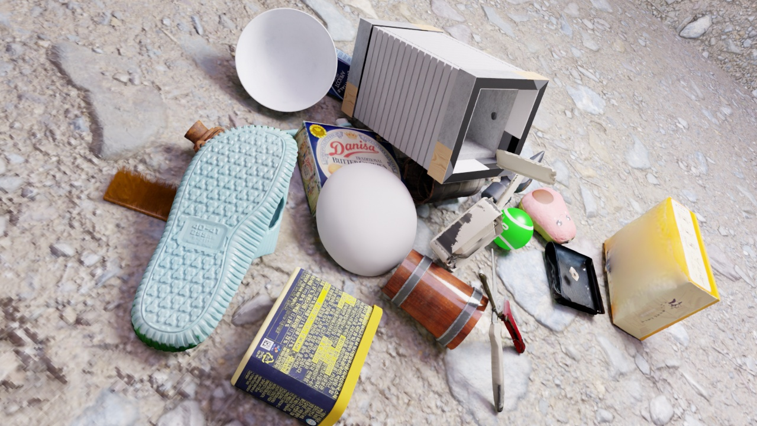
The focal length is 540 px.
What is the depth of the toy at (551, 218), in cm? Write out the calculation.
Endpoints: (533, 190), (568, 242)
Actual size ≈ 10.6 cm
Apparent size = sqrt((568 - 533)^2 + (242 - 190)^2) = 63 px
Distance = focal length * actual size / apparent size = 540 * 10.6 / 63 = 90.9 cm
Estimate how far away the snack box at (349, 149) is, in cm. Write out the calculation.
Endpoints: (302, 179), (392, 147)
Actual size ≈ 13.6 cm
Apparent size = sqrt((392 - 302)^2 + (179 - 147)^2) = 96 px
Distance = focal length * actual size / apparent size = 540 * 13.6 / 96 = 76.5 cm
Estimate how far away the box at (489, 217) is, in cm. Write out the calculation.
Endpoints: (435, 254), (537, 159)
Actual size ≈ 18.4 cm
Apparent size = sqrt((537 - 435)^2 + (254 - 159)^2) = 139 px
Distance = focal length * actual size / apparent size = 540 * 18.4 / 139 = 71.5 cm
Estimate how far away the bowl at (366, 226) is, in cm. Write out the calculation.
Endpoints: (367, 163), (367, 276)
Actual size ≈ 14.5 cm
Apparent size = 276 - 163 = 113 px
Distance = focal length * actual size / apparent size = 540 * 14.5 / 113 = 69.3 cm
